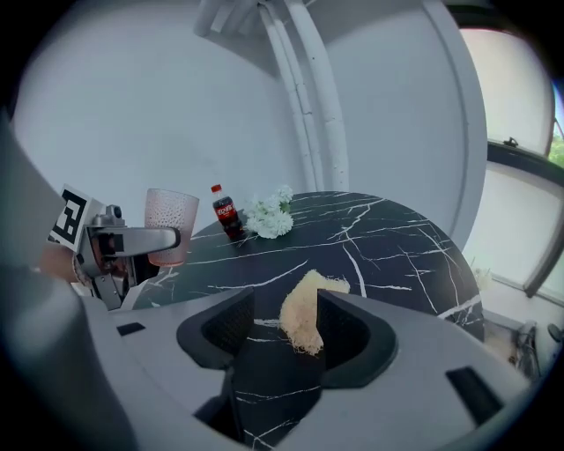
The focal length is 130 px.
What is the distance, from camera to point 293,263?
9.48 inches

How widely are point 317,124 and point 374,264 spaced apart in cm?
63.7

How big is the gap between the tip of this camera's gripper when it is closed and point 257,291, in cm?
11.7

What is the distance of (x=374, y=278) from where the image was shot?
16.5 centimetres

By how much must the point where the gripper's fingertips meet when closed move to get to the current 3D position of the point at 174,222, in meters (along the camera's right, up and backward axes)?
(-0.123, 0.056, -0.027)

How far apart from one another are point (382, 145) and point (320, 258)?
0.64m

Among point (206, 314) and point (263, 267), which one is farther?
point (263, 267)

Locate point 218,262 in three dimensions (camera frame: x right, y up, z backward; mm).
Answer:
(-157, -90, -300)

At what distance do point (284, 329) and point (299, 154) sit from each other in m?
0.77

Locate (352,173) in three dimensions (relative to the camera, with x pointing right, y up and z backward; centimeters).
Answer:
(34.4, 25.9, -59.0)

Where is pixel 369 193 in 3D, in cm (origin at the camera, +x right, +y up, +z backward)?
(44.6, 16.5, -60.9)

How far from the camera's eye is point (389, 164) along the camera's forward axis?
507 millimetres

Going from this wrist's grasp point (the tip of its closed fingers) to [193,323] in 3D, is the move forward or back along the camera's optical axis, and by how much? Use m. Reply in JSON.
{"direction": "back", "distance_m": 0.056}

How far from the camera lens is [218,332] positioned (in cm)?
6.1

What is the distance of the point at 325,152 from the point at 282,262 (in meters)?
0.56

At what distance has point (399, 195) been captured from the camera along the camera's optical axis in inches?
21.13

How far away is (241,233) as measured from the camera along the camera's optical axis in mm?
405

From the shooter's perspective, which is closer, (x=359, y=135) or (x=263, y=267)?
(x=263, y=267)

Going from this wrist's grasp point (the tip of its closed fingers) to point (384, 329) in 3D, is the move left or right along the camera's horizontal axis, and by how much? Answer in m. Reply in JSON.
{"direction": "right", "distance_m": 0.056}

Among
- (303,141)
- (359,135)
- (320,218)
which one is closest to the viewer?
(320,218)

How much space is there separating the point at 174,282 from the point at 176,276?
0.082ft

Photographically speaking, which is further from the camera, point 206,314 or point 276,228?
point 276,228

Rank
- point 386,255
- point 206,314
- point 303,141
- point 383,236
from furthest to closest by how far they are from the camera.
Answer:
1. point 303,141
2. point 383,236
3. point 386,255
4. point 206,314

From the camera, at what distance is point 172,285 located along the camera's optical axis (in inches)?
9.83

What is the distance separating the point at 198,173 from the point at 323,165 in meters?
0.67

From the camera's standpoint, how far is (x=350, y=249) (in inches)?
9.18

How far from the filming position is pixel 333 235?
0.28m
